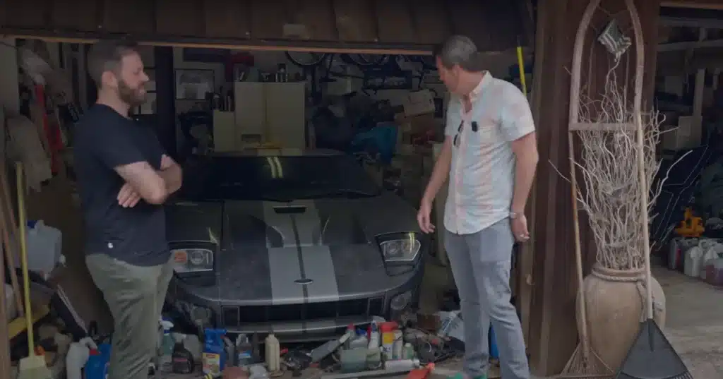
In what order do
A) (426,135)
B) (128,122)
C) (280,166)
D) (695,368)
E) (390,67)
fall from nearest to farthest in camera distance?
(128,122), (695,368), (280,166), (426,135), (390,67)

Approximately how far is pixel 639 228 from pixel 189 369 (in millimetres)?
2565

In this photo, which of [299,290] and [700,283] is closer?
[299,290]

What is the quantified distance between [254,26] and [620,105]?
6.44ft

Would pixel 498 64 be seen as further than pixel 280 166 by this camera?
No

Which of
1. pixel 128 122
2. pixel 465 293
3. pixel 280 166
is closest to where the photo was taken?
pixel 128 122

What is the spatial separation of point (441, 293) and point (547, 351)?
1290mm

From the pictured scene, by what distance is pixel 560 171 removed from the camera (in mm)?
3514

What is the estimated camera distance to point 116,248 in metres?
2.67

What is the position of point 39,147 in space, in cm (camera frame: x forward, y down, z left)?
(420, -27, 208)

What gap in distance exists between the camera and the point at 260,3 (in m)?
3.60

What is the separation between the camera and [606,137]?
135 inches

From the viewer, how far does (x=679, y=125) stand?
7.04m

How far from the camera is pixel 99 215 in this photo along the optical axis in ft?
8.81

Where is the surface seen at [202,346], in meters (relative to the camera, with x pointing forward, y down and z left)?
(3.80, 0.92, 0.93)

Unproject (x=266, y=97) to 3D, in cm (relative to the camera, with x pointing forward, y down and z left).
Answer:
(841, -120, 123)

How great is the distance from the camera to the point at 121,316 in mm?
2752

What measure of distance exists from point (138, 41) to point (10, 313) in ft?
5.37

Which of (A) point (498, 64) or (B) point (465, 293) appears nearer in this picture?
(B) point (465, 293)

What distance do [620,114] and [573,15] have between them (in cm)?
57

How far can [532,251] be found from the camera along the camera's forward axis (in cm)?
366

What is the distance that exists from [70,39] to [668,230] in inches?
222

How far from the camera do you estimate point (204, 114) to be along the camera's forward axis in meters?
9.10
